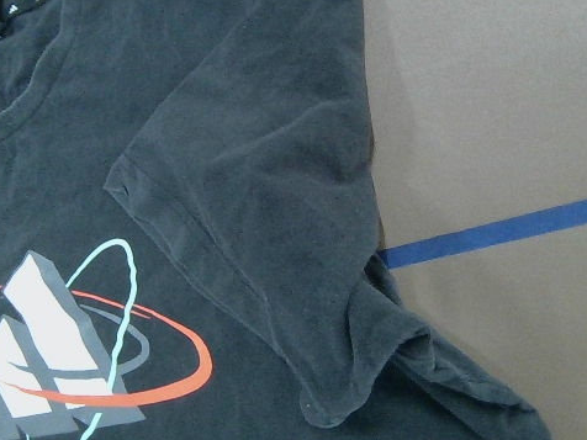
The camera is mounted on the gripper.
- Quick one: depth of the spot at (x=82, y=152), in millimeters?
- 347 mm
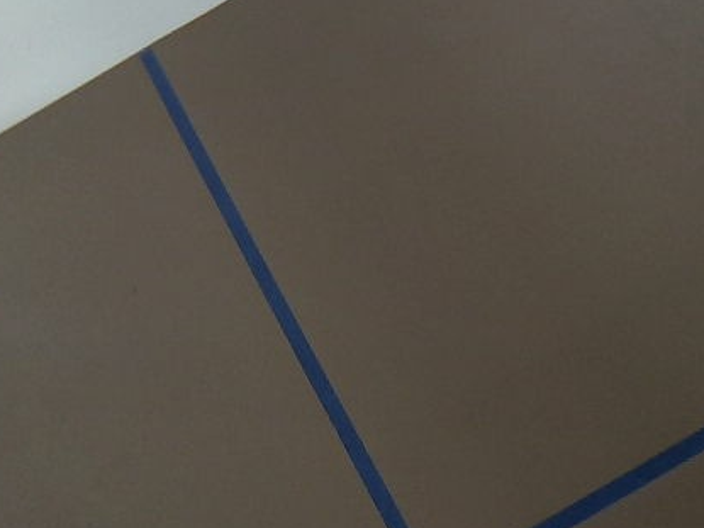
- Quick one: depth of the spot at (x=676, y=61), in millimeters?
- 424 mm
